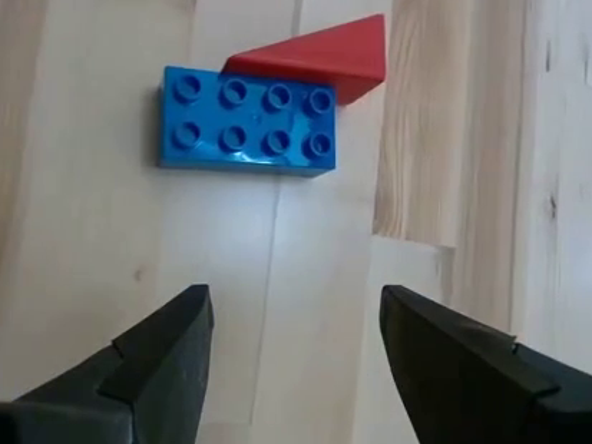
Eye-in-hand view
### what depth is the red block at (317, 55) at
Looks like 17.0cm.

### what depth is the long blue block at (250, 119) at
Looks like 16.7cm.

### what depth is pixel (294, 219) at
Looks like 19.0cm.

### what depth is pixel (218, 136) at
Looks like 16.1cm.

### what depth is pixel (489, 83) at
Looks like 23.6cm.

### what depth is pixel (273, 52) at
Looks like 16.5cm.

